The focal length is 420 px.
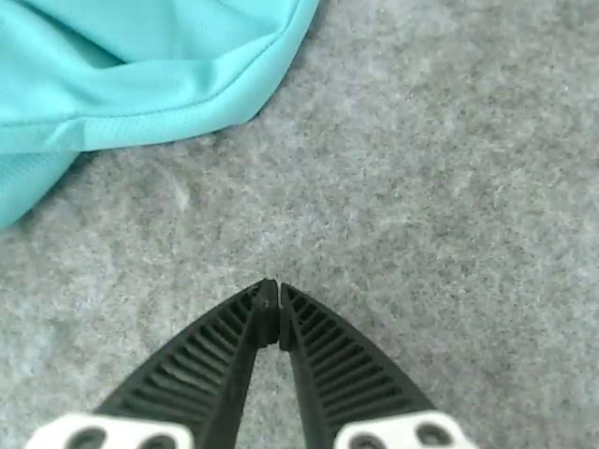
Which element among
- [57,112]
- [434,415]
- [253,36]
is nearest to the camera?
[434,415]

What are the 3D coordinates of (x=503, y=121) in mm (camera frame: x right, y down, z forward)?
(65, -35, 141)

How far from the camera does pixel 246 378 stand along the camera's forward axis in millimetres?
107

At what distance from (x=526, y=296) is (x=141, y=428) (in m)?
0.118

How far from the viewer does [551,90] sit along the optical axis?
14.2cm

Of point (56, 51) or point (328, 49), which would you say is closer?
point (56, 51)

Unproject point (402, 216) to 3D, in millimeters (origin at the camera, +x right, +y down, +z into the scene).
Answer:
(31, -3, 139)

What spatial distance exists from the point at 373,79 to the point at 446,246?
0.200ft

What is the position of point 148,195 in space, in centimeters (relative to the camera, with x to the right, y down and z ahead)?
(-5.3, -1.0, 14.1)

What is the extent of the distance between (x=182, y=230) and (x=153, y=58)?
2.12 inches

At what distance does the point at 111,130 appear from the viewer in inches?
4.71

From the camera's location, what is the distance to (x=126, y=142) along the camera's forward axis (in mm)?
124

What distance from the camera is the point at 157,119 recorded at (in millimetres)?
122

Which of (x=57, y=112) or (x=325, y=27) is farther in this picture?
(x=325, y=27)

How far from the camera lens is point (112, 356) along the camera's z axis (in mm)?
136

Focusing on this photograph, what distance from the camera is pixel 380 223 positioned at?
0.139 m

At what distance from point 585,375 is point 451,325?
0.045 metres

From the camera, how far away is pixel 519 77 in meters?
0.143

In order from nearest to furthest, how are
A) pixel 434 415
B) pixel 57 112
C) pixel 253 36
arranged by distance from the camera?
1. pixel 434 415
2. pixel 57 112
3. pixel 253 36

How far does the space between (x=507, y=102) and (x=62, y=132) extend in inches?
5.41

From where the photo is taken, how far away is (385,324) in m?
0.135

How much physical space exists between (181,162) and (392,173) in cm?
7.1
